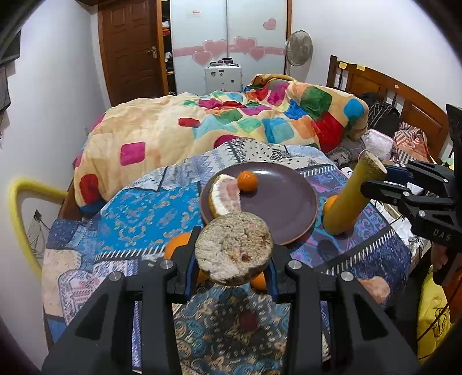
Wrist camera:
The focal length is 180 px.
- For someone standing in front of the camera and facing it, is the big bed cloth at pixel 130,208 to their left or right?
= right
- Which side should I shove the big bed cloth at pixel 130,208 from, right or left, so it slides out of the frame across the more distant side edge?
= left
